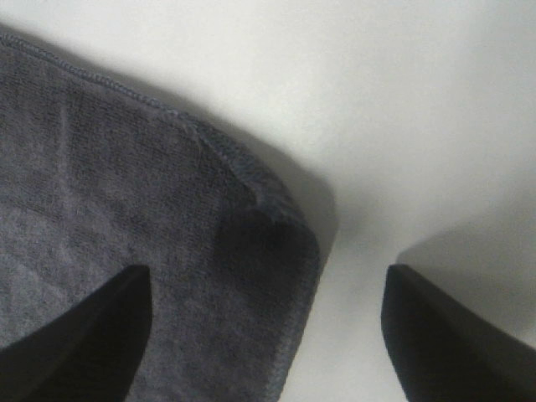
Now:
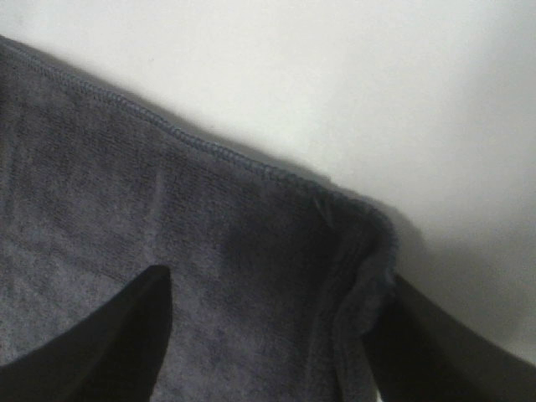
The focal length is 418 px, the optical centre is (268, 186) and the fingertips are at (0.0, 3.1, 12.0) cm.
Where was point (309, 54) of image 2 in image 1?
out of view
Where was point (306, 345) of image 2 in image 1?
[200, 252]
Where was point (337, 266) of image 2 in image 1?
[217, 177]
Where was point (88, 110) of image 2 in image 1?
out of view
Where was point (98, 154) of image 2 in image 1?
[10, 97]
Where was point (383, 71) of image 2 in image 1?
out of view
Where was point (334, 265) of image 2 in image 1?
[215, 177]
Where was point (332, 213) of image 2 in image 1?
[206, 133]
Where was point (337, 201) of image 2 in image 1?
[210, 123]
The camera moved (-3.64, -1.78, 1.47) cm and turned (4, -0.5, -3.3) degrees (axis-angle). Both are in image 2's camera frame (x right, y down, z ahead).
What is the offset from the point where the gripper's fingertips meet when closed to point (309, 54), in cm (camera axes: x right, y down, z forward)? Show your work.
Match in image 1: out of view, so can't triangulate
Estimated depth ≈ 12.3 cm
Right of the camera = (x - centre x) · depth / focal length = (309 - 268) · 12.3 / 418 = 1.2 cm
Down from the camera = (y - centre y) · depth / focal length = (54 - 186) · 12.3 / 418 = -3.9 cm
Offset = (right, down, depth) - fingertips = (1.2, -3.9, 12.3) - (0.0, 3.1, 12.0) = (1.2, -7.0, 0.3) cm
Would closing now pinch that exact spot? no
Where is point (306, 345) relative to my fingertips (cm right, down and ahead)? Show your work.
Match in image 1: (200, 252)
Lens distortion: small
Without the rotation = (200, 252) rotated by (-4, 0.5, 3.3) degrees = (198, 278)
Disparity in x = 198 - 306 = -108 px
Pixels from centre = 198 - 268 = -70 px
Depth = (focal length · move right - pixels from centre · move ahead) / disparity = (418 · (-3.64) - (-70) · 1.47) / (-108) = (-1521.52 - (-102.9)) / (-108) = -1418.62 / (-108) = 13.1 cm
Right of the camera = (x - centre x) · depth / focal length = (306 - 268) · 13.1 / 418 = 1.2 cm
Down from the camera = (y - centre y) · depth / focal length = (345 - 186) · 13.1 / 418 = 5.0 cm
Offset = (right, down, depth) - fingertips = (1.2, 5.0, 13.1) - (0.0, 3.1, 12.0) = (1.2, 1.9, 1.1) cm
Would closing now pinch that exact spot? no
